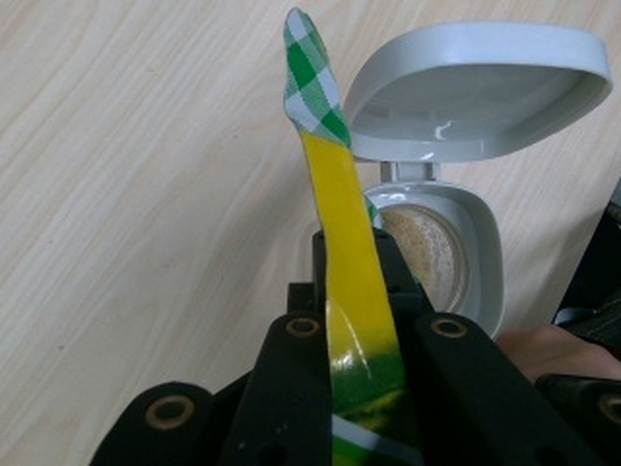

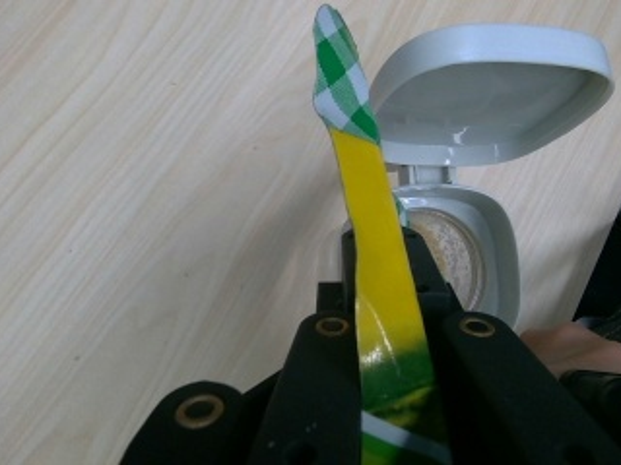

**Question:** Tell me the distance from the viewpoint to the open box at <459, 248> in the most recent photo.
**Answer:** 19.8 centimetres

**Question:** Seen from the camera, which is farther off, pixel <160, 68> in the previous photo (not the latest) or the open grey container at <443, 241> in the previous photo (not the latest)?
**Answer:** pixel <160, 68> in the previous photo (not the latest)

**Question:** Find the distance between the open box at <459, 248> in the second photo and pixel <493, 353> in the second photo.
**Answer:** 14.1 centimetres

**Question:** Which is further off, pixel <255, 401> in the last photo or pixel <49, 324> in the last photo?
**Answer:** pixel <49, 324> in the last photo

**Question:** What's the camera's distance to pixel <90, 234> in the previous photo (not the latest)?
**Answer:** 26.0 centimetres

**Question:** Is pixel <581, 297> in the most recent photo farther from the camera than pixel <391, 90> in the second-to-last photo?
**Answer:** yes

